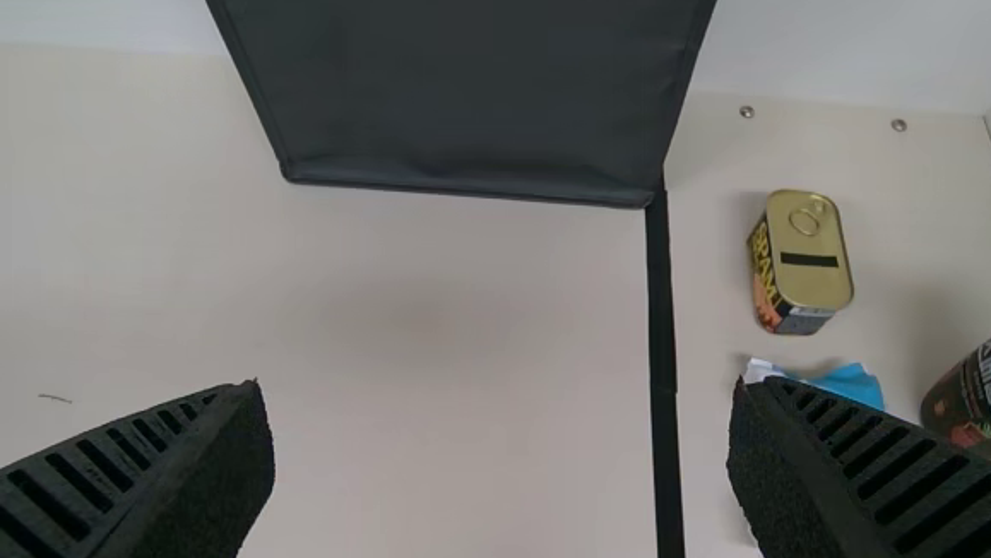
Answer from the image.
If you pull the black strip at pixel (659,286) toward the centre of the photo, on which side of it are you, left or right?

left

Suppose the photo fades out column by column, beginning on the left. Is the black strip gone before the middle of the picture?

no

